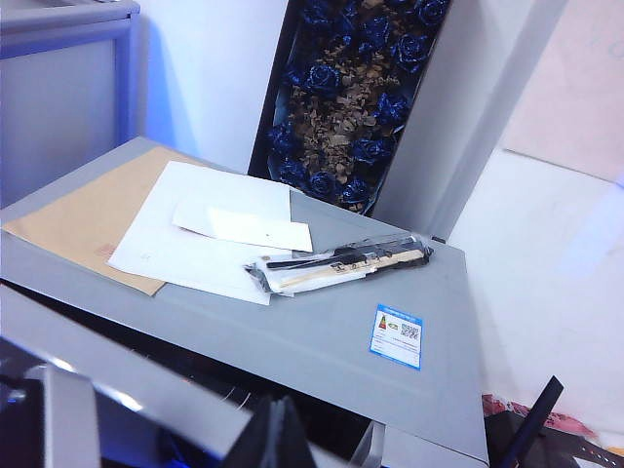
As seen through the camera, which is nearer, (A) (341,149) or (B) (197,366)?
(B) (197,366)

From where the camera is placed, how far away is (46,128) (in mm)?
648

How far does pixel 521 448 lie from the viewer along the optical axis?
1.544 ft

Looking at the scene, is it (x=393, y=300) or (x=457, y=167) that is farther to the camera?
(x=457, y=167)

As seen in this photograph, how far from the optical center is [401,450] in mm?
310

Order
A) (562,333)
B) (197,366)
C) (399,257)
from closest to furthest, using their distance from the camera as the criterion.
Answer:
(197,366) → (399,257) → (562,333)

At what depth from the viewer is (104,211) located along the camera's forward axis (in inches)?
17.00

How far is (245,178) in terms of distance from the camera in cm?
56.3

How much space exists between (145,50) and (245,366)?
0.701 meters

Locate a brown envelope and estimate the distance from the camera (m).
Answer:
(78, 219), 0.412 m

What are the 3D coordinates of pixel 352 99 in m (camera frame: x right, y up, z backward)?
(0.053, 0.202, -0.678)

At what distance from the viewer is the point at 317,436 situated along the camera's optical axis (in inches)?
13.95

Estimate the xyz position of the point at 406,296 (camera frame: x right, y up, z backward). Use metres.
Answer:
(0.090, -0.066, -0.452)

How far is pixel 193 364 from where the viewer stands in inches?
13.40

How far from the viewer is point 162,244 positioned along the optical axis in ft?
1.363

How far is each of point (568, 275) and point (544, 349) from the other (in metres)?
0.138

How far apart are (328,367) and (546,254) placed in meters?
0.415

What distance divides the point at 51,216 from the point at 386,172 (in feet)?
1.479
